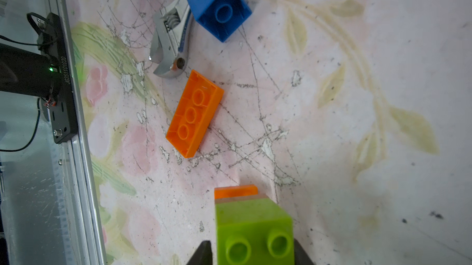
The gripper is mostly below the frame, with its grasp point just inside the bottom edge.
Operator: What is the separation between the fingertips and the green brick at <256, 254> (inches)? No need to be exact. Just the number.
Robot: 1
